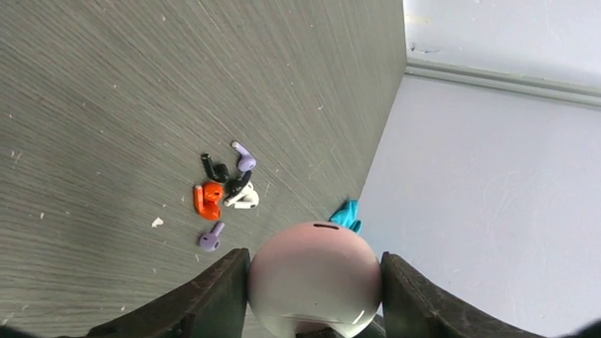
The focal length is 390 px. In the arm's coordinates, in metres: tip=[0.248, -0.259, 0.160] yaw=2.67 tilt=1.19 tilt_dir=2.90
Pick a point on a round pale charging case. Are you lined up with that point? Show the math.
Round pale charging case: at (315, 299)
Going straight down, the gripper lands at: (46, 178)
Offset right in the image: about -0.017 m (as if seen from straight overhead; perspective puts the point's pixel right of the landing spot)
Offset up in the image: about 0.001 m
Image right, in the arm's axes = (cos(yaw), sin(yaw)) = (cos(2.67), sin(2.67)) = (-0.891, 0.454)
Image up, in the arm's axes = (-sin(yaw), cos(yaw)) = (-0.454, -0.891)
Move = offset right * image right + offset up * image up = -0.017 * (-0.891, 0.454) + 0.001 * (-0.454, -0.891) = (0.015, -0.009) m
Target = tip + move = (0.248, -0.259) + (0.015, -0.009) = (0.263, -0.268) m
Distance to move = sqrt(0.015^2 + (-0.009)^2) = 0.017 m
Lined up (within 0.02 m)? 0.017 < 0.02, so yes
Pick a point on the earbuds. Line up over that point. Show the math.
Earbuds: at (231, 188)
Going straight down, the gripper lands at: (46, 178)
Offset right in the image: about 0.134 m
Offset up in the image: about -0.086 m
Image right, in the arm's axes = (cos(yaw), sin(yaw)) = (cos(2.67), sin(2.67)) = (-0.891, 0.454)
Image up, in the arm's axes = (-sin(yaw), cos(yaw)) = (-0.454, -0.891)
Move = offset right * image right + offset up * image up = 0.134 * (-0.891, 0.454) + (-0.086) * (-0.454, -0.891) = (-0.080, 0.137) m
Target = tip + move = (0.248, -0.259) + (-0.080, 0.137) = (0.168, -0.122) m
Distance to move = sqrt((-0.080)^2 + 0.137^2) = 0.159 m
Lined up to begin with (within 0.02 m)? 0.159 >= 0.02, so no
